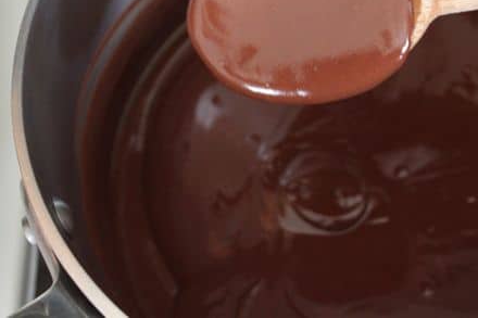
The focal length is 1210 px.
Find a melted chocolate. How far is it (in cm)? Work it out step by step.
Location: (302, 15)
Edges: (189, 26), (411, 7)
Span in pixels = √((411 - 189)² + (26 - 7)²) = 223 px
Physical span ≈ 6.4 cm
Distance from the camera = focal length · physical span / span in pixels = 1210 · 6.4 / 223 = 34.7 cm
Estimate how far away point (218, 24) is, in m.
0.35
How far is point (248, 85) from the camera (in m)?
0.35
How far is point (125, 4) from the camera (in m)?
0.41
